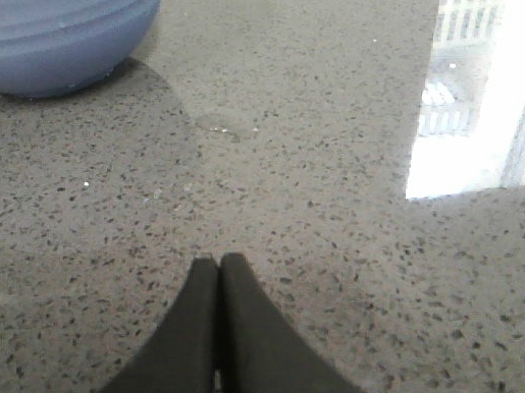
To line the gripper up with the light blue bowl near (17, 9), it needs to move 0.08 m to the left.
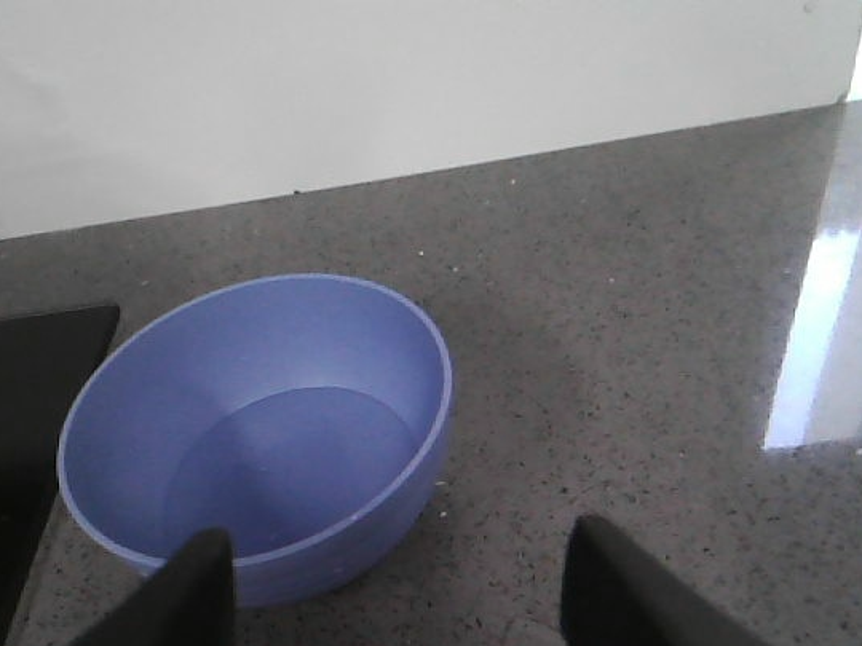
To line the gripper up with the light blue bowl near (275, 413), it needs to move 0.06 m to the left.
